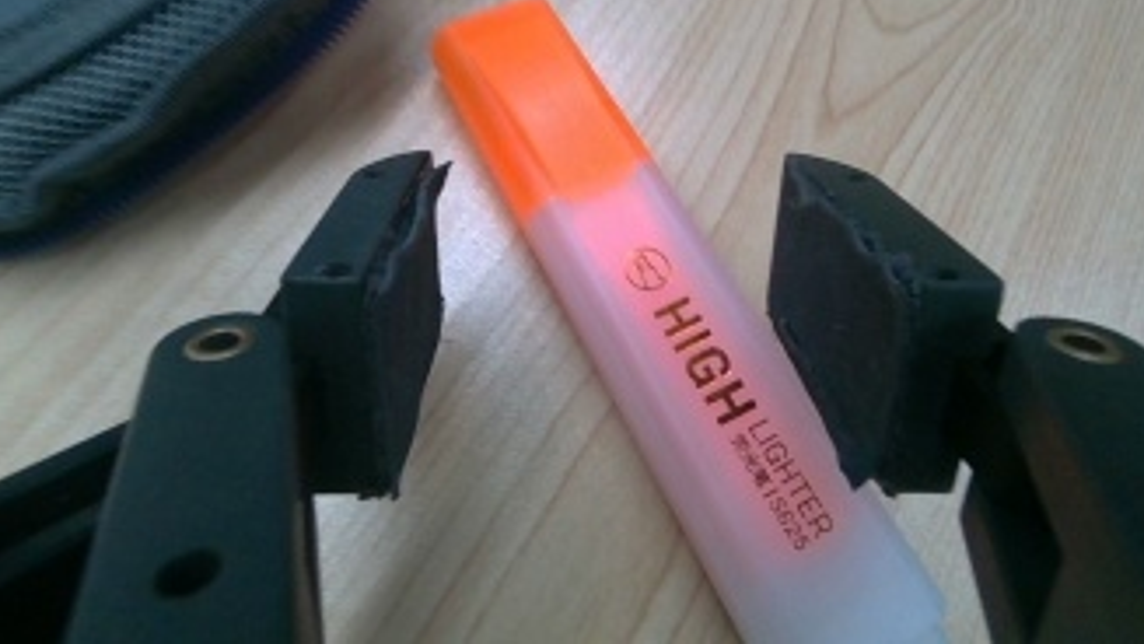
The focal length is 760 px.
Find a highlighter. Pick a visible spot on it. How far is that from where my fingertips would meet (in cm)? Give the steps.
Where the fingertips would meet: pixel (627, 237), depth ≈ 11.2 cm
Highlighter: pixel (809, 561), depth ≈ 9.7 cm
Ahead = object depth − fingertip depth = 9.7 − 11.2 = -1.5 cm
Right of the fingertips ≈ 2.2 cm
Down from the fingertips ≈ 4.1 cm
Distance = √(ahead² + right² + down²) = √((-1.5)² + 2.2² + 4.1²) = 4.9 cm
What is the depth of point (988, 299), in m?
0.072
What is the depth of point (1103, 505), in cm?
5.3
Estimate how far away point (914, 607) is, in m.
0.095
